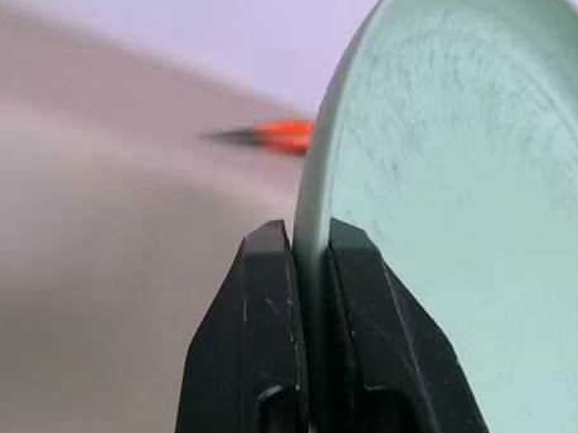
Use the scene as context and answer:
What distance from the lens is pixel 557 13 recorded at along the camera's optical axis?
0.587 ft

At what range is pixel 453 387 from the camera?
0.212 feet

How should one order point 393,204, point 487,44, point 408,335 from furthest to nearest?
1. point 487,44
2. point 393,204
3. point 408,335

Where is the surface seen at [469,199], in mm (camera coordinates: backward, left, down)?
(-152, -54, -5)

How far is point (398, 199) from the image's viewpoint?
0.131 metres

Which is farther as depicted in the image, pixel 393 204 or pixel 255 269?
pixel 393 204

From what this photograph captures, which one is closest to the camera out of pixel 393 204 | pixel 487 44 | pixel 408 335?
pixel 408 335

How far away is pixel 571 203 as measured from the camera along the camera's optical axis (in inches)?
7.54

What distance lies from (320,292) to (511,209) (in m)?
0.112

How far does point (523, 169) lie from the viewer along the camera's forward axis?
17.5 centimetres

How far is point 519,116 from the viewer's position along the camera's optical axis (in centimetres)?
17.8

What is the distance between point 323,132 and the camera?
8.7 centimetres

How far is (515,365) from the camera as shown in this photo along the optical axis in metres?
0.154

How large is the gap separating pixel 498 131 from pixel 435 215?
0.161ft

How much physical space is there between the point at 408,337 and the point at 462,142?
101 millimetres

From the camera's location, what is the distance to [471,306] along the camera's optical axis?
14.3 cm

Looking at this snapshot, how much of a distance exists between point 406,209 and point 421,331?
67mm

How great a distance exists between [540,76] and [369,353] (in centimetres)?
16.2

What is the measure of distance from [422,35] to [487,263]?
0.230 feet

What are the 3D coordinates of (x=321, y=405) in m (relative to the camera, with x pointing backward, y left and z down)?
(-0.074, -0.005, 0.027)

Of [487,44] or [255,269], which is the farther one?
[487,44]

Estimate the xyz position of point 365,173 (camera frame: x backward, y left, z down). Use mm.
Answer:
(-124, -19, -11)

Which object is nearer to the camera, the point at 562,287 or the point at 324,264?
the point at 324,264
